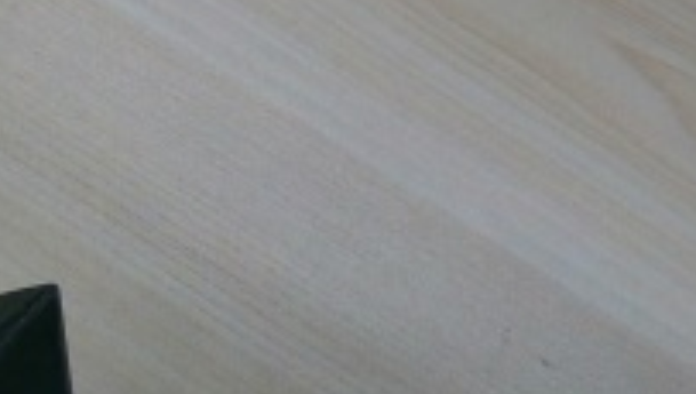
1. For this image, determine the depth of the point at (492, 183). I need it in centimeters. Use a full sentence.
The range from the camera to the point at (492, 183) is 17.4 centimetres.
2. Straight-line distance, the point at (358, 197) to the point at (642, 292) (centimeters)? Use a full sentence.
The point at (642, 292) lies at a distance from the point at (358, 197) of about 6.8 centimetres.
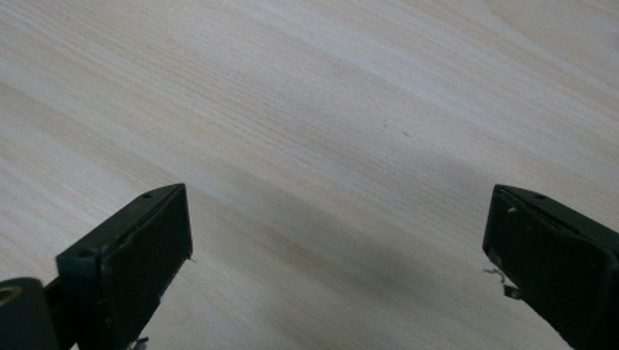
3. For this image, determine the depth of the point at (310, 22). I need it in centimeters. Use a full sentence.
The range from the camera to the point at (310, 22) is 14.6 centimetres.
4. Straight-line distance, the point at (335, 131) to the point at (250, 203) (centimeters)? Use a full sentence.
The point at (250, 203) lies at a distance from the point at (335, 131) of about 4.7 centimetres.
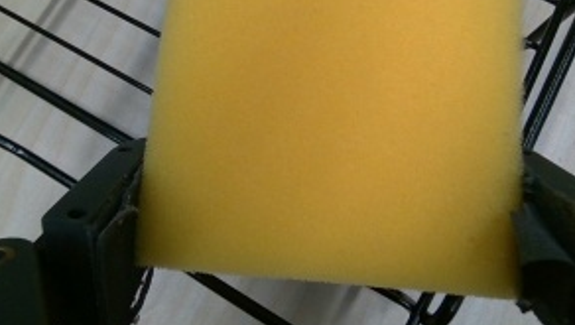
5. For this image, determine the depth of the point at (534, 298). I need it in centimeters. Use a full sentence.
The range from the camera to the point at (534, 298) is 7.7 centimetres.
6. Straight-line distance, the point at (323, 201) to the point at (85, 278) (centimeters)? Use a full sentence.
The point at (85, 278) lies at a distance from the point at (323, 201) of about 4.1 centimetres.
